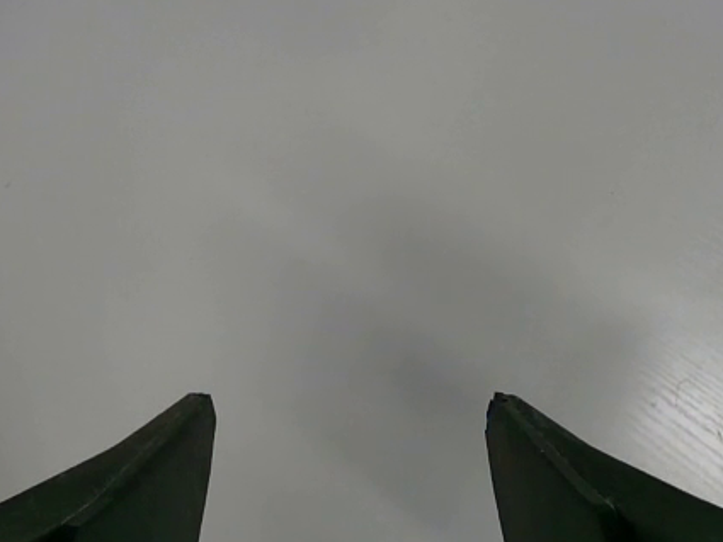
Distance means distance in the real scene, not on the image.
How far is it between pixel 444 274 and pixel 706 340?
130mm

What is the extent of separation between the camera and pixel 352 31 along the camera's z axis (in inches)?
15.48

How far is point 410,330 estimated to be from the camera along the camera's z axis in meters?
0.359

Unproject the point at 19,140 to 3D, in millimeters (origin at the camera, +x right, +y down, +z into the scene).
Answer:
(-240, -92, 472)

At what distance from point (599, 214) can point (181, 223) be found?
0.803ft

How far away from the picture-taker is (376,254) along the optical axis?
1.218ft

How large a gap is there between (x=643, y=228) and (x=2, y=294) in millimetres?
411

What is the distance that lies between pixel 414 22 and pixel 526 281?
0.158 metres

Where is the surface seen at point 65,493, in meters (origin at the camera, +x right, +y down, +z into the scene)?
(-0.040, 0.030, 0.088)

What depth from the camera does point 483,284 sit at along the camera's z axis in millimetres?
349

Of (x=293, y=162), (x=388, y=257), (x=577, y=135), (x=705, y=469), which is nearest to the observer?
(x=705, y=469)

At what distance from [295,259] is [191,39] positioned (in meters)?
0.162

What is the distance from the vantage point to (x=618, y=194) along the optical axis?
1.089ft

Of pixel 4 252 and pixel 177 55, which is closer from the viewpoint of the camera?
pixel 177 55

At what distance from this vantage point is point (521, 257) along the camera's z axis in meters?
0.344

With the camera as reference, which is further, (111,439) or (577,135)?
(111,439)

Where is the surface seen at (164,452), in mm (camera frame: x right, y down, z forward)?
(-32, 30, 107)

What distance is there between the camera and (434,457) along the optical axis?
1.135 ft

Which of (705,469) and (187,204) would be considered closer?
(705,469)

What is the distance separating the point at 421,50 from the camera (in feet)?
1.238

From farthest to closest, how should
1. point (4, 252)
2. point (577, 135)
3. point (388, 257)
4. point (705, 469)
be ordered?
point (4, 252)
point (388, 257)
point (577, 135)
point (705, 469)

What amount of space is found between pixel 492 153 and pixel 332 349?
0.136 metres

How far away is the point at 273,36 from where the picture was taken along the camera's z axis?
1.350ft
